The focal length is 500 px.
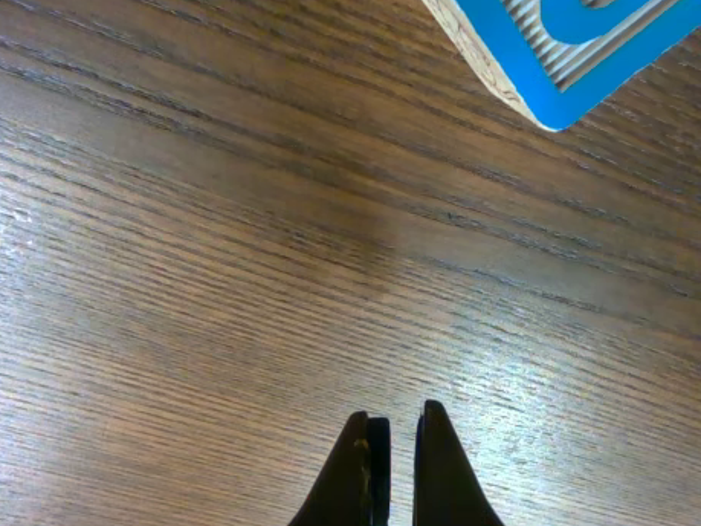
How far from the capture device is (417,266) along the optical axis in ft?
0.35

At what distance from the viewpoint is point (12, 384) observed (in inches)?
4.82

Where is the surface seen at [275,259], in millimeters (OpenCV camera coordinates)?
(-15, -1, 105)

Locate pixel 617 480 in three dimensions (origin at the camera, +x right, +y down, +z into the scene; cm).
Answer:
(7.7, 6.3, 13.7)

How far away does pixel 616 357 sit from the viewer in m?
0.12

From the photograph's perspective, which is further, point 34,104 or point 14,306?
point 14,306

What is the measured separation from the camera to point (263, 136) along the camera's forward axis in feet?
0.31

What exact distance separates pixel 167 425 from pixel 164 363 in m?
0.02

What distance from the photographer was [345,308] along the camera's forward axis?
0.11 m

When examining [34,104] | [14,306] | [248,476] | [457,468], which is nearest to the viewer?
[457,468]

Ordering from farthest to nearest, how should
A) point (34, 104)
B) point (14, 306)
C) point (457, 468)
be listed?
point (14, 306) → point (34, 104) → point (457, 468)

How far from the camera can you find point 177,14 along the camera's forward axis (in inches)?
3.32

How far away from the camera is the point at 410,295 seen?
109 millimetres

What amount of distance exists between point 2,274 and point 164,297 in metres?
0.03

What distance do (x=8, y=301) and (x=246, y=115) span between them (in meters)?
0.07

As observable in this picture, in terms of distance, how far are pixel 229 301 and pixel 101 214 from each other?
0.03 metres

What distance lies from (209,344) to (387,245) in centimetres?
4.7

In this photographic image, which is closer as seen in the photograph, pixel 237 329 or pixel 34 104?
pixel 34 104

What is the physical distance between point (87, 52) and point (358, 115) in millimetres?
47

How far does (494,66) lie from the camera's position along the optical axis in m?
0.06

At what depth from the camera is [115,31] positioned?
0.09 metres

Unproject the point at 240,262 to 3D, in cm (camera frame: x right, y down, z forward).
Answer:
(-2.3, 0.0, 10.6)

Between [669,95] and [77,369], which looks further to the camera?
[77,369]
